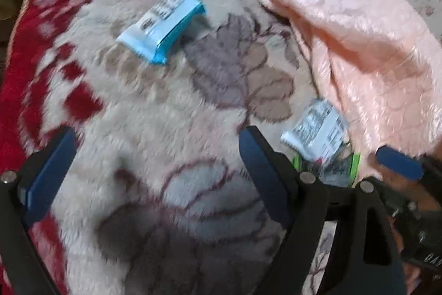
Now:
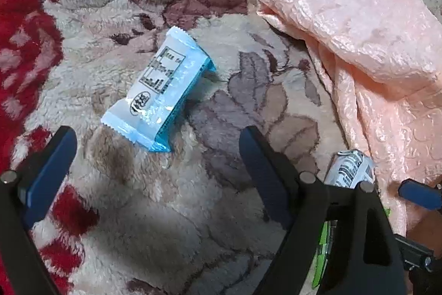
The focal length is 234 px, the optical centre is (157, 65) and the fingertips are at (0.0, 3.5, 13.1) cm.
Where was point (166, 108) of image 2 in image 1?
[166, 29]
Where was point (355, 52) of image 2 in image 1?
[324, 18]
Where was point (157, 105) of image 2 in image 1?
[159, 27]
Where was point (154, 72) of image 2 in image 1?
[161, 7]
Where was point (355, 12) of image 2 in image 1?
out of view
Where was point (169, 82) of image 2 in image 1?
[170, 14]
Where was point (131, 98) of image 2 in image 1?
[141, 22]
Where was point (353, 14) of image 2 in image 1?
out of view
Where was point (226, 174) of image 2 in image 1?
[209, 92]
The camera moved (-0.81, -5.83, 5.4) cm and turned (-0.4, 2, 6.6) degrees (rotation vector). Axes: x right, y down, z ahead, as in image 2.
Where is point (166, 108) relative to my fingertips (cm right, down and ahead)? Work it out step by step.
Match in image 1: (166, 29)
Lens distortion: small
Without the rotation = (166, 29) rotated by (0.4, -2, -6.6) degrees = (154, 27)
Shift in y = 27 - 108 = -81 px
Pixels from centre = 27 - 65 = -38 px
Depth = (focal length * move down - pixels from centre * move ahead) / shift = (234 * (-5.83) - (-38) * 5.4) / (-81) = (-1364.22 - (-205.2)) / (-81) = -1159.02 / (-81) = 14.3 cm
Right of the camera = (x - centre x) * depth / focal length = (166 - 157) * 14.3 / 234 = 0.6 cm
Down from the camera = (y - centre y) * depth / focal length = (108 - 65) * 14.3 / 234 = 2.6 cm
From the fingertips = (right, down, depth) - fingertips = (0.6, 2.6, 14.3) - (0.0, 3.5, 13.1) = (0.6, -0.9, 1.2) cm
Would closing now pinch that exact spot? maybe
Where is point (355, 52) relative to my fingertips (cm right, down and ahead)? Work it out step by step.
Match in image 1: (324, 18)
Lens distortion: too large to triangulate
Estimated depth: about 14.8 cm
Right of the camera: about 17.0 cm
Down from the camera: about -1.1 cm
From the fingertips = (right, down, depth) - fingertips = (17.0, -1.1, 14.8) - (0.0, 3.5, 13.1) = (17.0, -4.6, 1.7) cm
Would closing now pinch that exact spot? no
